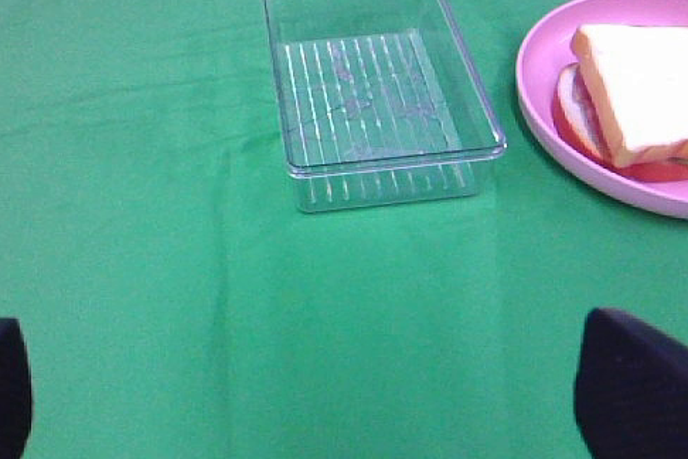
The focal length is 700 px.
* **the bread slice @ [674, 89] forward separation from the fingertips along the tool axis:** 36.2 cm
* **the bread slice @ [674, 89] L/R of the gripper:** right
